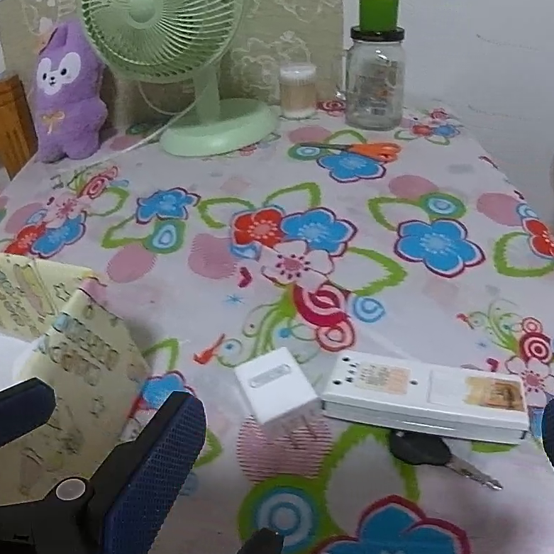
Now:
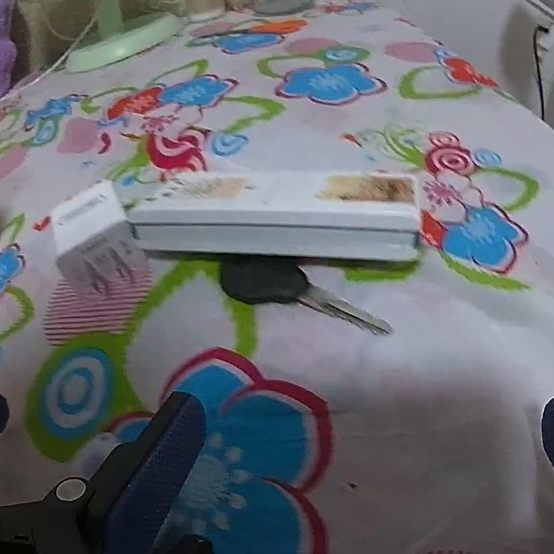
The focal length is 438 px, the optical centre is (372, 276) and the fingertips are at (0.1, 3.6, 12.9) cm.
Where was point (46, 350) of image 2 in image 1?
[246, 483]
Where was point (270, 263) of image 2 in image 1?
[424, 438]
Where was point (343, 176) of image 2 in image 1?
[476, 378]
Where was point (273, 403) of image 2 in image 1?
[434, 532]
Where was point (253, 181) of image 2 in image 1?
[412, 373]
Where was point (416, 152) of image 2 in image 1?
[512, 338]
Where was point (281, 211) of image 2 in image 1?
[442, 412]
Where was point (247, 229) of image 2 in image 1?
[414, 419]
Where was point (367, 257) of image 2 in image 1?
[489, 440]
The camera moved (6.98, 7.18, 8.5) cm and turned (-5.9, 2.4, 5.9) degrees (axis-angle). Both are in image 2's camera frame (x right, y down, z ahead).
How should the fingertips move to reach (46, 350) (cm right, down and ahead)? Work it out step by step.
Same point in image 1: (246, 483)
Lens distortion: too large to triangulate
Depth ≈ 14.7 cm
Right of the camera ≈ -13.9 cm
Down from the camera ≈ 3.2 cm
From the fingertips = (right, down, depth) - fingertips = (-13.9, 3.2, 14.7) - (0.1, 3.6, 12.9) = (-14.0, -0.4, 1.8) cm
Between the fingers? no
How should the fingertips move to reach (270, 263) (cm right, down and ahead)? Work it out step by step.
Same point in image 1: (424, 438)
Lens distortion: small
Without the rotation = (424, 438) rotated by (5.9, -2.4, -5.9) degrees = (418, 383)
Shift in x = 418 - 270 = 148 px
Pixels from centre = 418 - 372 = 46 px
Depth = (focal length · move right - pixels from centre · move ahead) / shift = (438 · 6.98 - 46 · 8.5) / 148 = (3057.24 - 391) / 148 = 2666.24 / 148 = 18.0 cm
Right of the camera = (x - centre x) · depth / focal length = (270 - 372) · 18.0 / 438 = -4.2 cm
Down from the camera = (y - centre y) · depth / focal length = (263 - 276) · 18.0 / 438 = -0.5 cm
From the fingertips = (right, down, depth) - fingertips = (-4.2, -0.5, 18.0) - (0.1, 3.6, 12.9) = (-4.3, -4.1, 5.1) cm
Between the fingers? no
